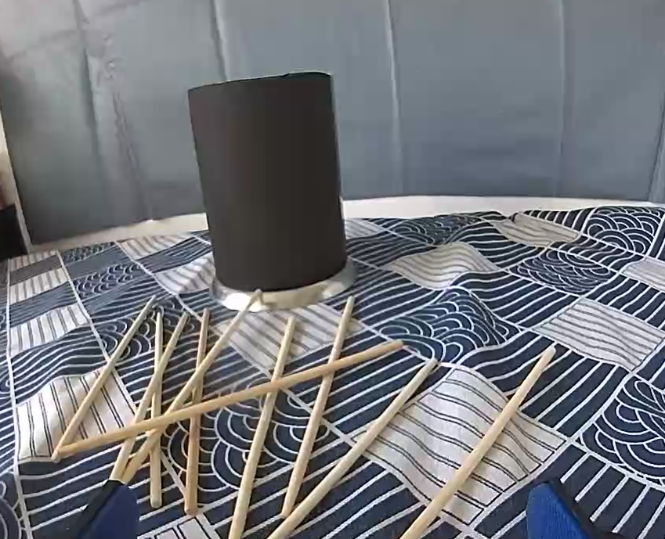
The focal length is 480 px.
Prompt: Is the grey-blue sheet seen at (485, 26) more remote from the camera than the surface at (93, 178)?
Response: no

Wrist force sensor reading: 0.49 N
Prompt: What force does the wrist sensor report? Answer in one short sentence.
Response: The wrist sensor reports a force of 0.49 N.

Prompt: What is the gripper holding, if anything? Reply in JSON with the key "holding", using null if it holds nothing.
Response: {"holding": null}

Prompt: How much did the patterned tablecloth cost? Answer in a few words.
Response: Can't tell from the photo.

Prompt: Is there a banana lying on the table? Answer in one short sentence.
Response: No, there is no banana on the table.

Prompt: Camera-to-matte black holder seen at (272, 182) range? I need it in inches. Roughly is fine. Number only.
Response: 13

